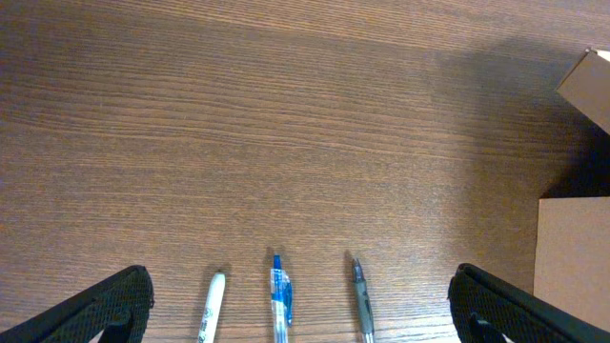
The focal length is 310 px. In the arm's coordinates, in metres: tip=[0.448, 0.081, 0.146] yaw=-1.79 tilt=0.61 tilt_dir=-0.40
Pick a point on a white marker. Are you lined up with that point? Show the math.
White marker: at (216, 285)
Where the gripper would land if it went straight down: (279, 241)
Offset right in the image ≈ -0.046 m
Offset up in the image ≈ -0.032 m
Image right, in the arm's axes = (cos(yaw), sin(yaw)) = (cos(-1.79), sin(-1.79)) = (-0.217, -0.976)
Image up, in the arm's axes = (-sin(yaw), cos(yaw)) = (0.976, -0.217)
Move = offset right × image right + offset up × image up = -0.046 × (-0.217, -0.976) + (-0.032) × (0.976, -0.217) = (-0.021, 0.052) m
Target = tip + move = (0.448, 0.081) + (-0.021, 0.052) = (0.427, 0.133) m
Length of the move = √((-0.021)² + 0.052²) = 0.056 m
Lined up (within 0.02 m)? 0.056 ≥ 0.02, so no
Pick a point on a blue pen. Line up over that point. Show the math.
Blue pen: at (280, 280)
Where the gripper would land if it went straight down: (279, 241)
Offset right in the image ≈ 0.001 m
Offset up in the image ≈ -0.028 m
Image right, in the arm's axes = (cos(yaw), sin(yaw)) = (cos(-1.79), sin(-1.79)) = (-0.217, -0.976)
Image up, in the arm's axes = (-sin(yaw), cos(yaw)) = (0.976, -0.217)
Move = offset right × image right + offset up × image up = 0.001 × (-0.217, -0.976) + (-0.028) × (0.976, -0.217) = (-0.028, 0.005) m
Target = tip + move = (0.448, 0.081) + (-0.028, 0.005) = (0.420, 0.086) m
Length of the move = √((-0.028)² + 0.005²) = 0.028 m
Already lined up (within 0.02 m)? 0.028 ≥ 0.02, so no
